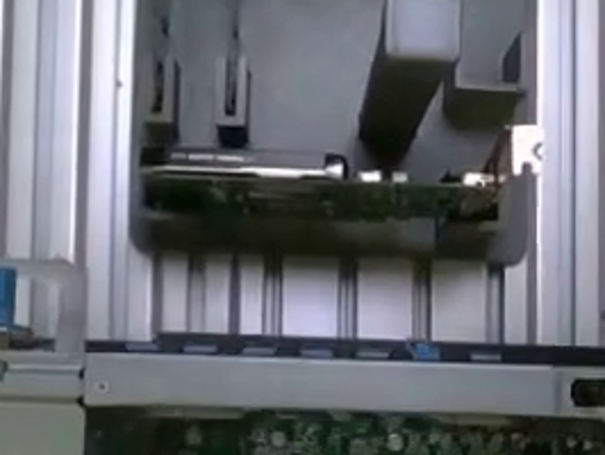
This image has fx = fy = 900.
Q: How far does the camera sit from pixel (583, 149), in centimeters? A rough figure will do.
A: 48 cm from the camera.
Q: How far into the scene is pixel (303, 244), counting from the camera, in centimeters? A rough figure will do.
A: Its depth is about 47 cm.
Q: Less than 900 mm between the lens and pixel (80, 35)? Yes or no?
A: yes
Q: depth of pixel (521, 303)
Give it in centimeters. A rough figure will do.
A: Somewhere near 47 cm.
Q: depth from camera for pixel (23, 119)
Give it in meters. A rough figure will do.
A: Looks like 0.48 m.
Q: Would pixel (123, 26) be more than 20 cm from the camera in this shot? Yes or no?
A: yes
